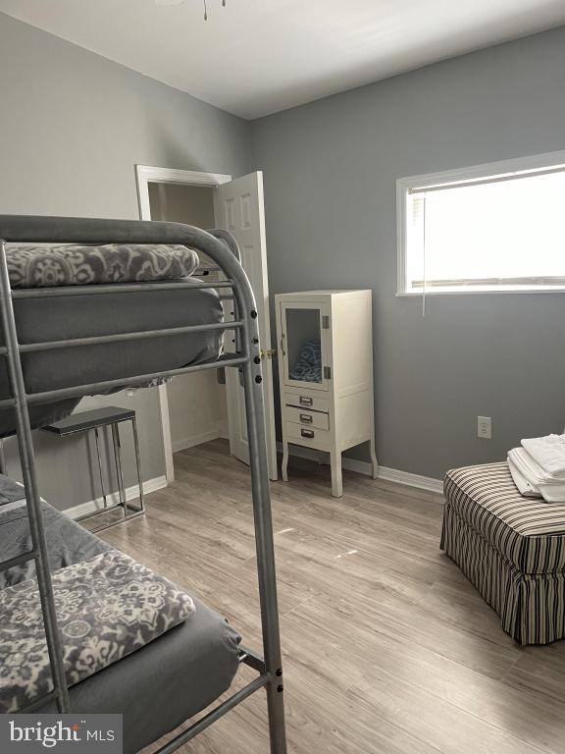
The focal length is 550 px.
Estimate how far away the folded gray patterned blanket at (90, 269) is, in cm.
97.9
